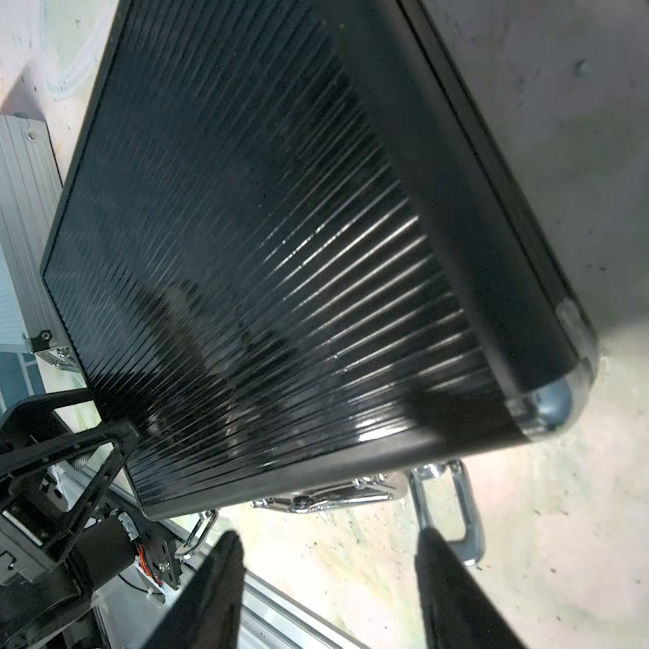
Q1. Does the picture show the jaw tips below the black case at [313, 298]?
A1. Yes.

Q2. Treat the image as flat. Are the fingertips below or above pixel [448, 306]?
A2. Below.

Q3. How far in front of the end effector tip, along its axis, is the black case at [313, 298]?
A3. Approx. 2 inches.

